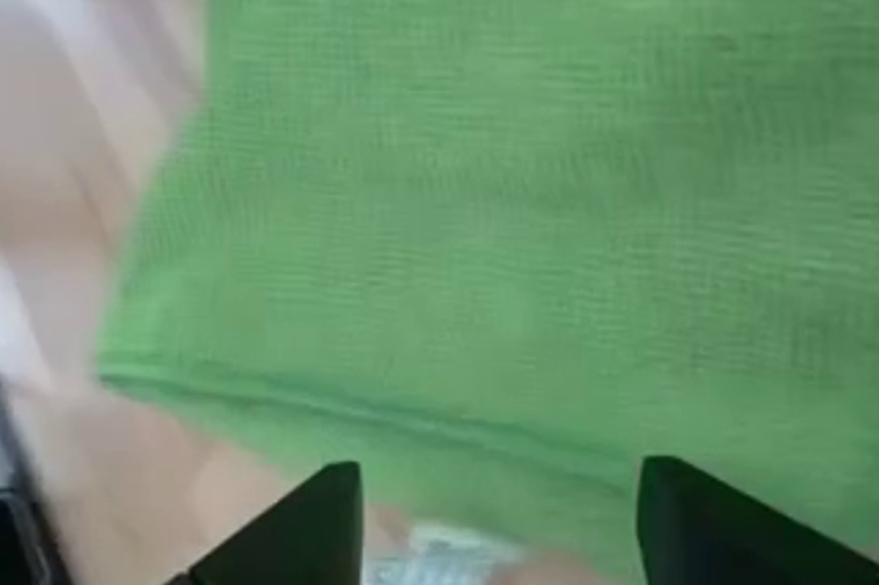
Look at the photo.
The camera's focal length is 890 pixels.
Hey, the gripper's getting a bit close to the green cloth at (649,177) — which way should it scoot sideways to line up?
Right.
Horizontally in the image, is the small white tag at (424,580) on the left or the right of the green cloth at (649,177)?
Left.
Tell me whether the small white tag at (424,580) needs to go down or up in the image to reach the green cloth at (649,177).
Up.
